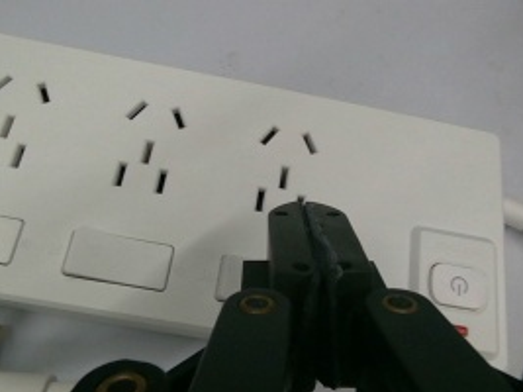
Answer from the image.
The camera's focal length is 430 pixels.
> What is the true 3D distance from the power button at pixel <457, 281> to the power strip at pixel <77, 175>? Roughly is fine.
5 in
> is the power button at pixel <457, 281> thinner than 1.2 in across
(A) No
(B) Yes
(B)
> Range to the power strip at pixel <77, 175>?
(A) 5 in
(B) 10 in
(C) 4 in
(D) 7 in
(A)
